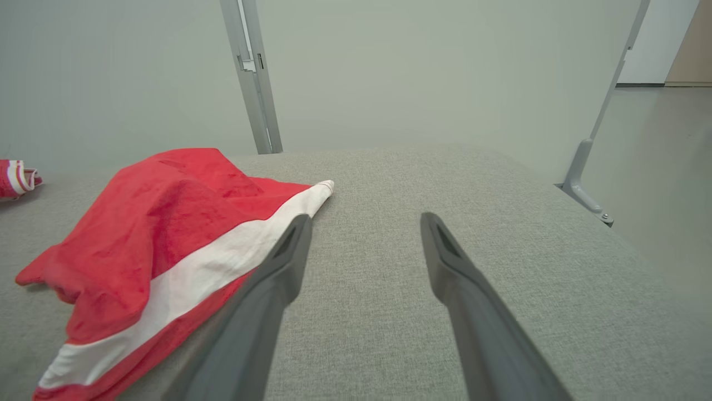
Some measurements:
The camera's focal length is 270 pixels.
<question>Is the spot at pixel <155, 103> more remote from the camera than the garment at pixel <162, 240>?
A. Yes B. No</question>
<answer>A.</answer>
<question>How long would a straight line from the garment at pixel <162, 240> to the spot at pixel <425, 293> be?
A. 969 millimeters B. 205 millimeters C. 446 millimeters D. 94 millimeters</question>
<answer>B.</answer>
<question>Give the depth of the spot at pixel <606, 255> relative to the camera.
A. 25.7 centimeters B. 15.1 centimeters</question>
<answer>A.</answer>
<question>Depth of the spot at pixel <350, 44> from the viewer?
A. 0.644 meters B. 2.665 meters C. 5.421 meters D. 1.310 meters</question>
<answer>A.</answer>
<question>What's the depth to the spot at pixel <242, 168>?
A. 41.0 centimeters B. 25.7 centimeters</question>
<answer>A.</answer>
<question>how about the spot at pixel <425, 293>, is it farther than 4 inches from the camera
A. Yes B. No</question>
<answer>A.</answer>
